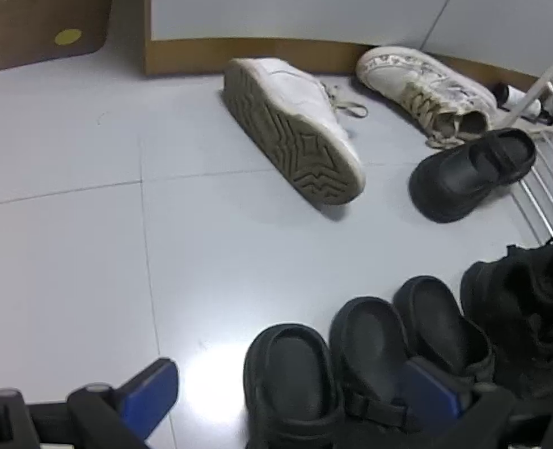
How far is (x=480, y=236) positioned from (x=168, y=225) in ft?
1.60

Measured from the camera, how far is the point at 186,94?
65.8 cm

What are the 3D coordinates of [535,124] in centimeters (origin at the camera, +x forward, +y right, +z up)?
(84.6, 61.2, 25.4)

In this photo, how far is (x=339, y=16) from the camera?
0.61 m

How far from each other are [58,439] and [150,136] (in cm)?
57.3

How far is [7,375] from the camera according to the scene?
399mm

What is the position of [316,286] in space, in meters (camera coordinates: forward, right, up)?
(0.535, 0.052, -0.079)

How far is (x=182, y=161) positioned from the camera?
59.1cm

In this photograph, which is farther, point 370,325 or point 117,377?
point 370,325

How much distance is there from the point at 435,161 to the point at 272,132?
0.832 ft

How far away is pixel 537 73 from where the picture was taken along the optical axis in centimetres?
78.6

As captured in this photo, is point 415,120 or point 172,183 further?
point 415,120

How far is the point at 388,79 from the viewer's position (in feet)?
2.26

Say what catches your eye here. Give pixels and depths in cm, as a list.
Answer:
- strapped black clog [290,399]: 40.7 cm
- matching black clog [470,174]: 58.9 cm

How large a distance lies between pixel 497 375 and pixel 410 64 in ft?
1.71

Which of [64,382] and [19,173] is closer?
[64,382]

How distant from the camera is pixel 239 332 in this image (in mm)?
485

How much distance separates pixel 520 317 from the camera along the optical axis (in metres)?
0.46
